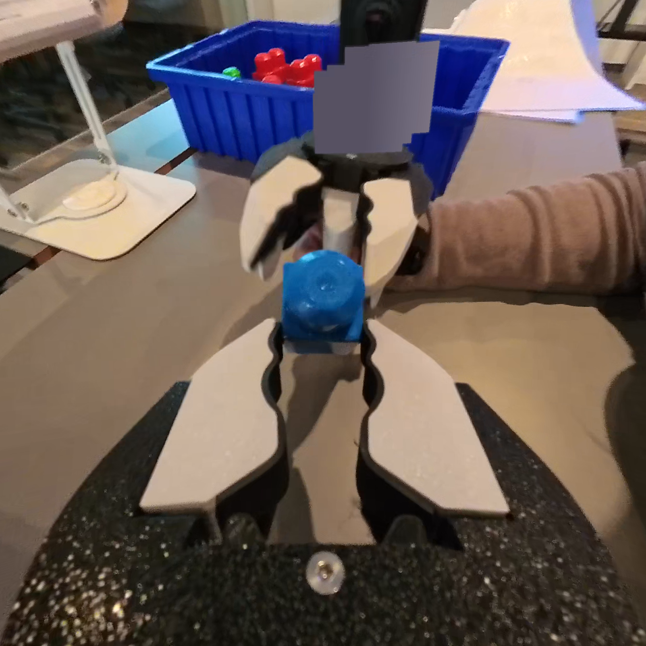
nearer to lens (point (317, 1) / point (516, 26)) = point (516, 26)
depth at point (350, 268) = 11 centimeters
nearest to cam (point (566, 363)|point (85, 9)) = point (566, 363)
Euclidean distance point (277, 309) to point (516, 26) = 89 centimeters
point (430, 189) camera distance = 19 centimeters
